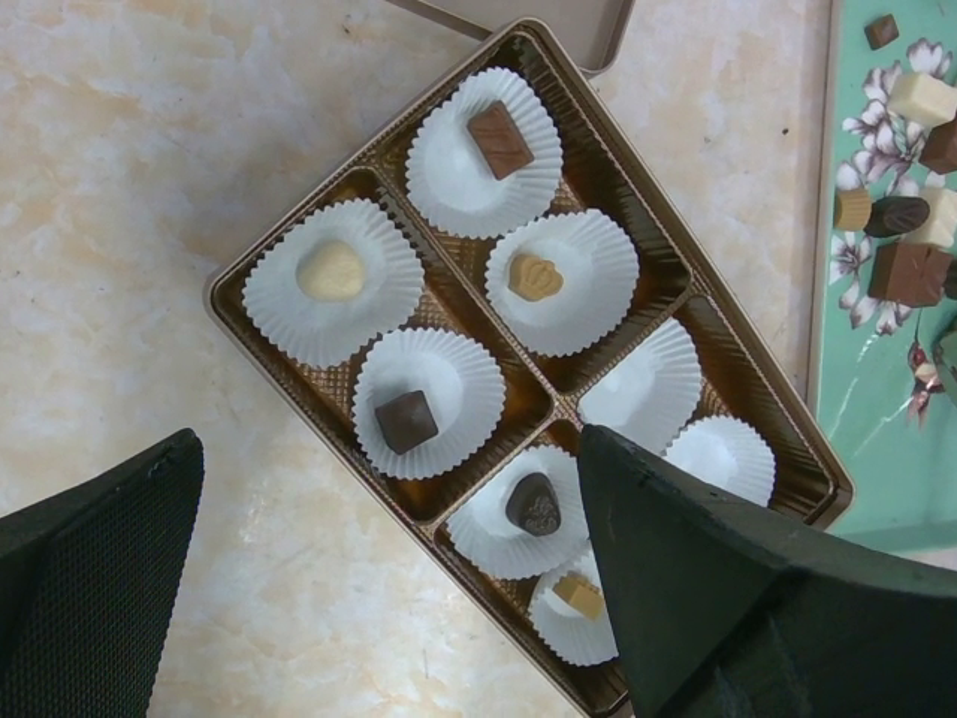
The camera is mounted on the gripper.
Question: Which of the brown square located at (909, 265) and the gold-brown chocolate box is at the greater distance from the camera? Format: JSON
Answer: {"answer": "brown square"}

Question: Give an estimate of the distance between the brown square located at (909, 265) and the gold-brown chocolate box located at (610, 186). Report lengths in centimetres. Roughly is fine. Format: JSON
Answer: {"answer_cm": 22}

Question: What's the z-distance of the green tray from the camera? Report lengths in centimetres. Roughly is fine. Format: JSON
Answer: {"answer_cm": 44}

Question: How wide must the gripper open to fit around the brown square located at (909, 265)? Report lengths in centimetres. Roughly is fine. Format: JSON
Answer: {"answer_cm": 4}

